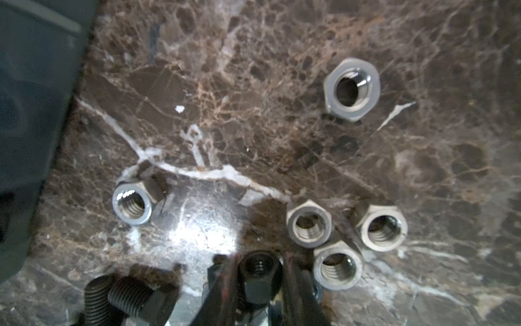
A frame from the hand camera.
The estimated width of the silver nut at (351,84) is 0.9 inches.
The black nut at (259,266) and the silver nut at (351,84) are 3.6 inches apart.
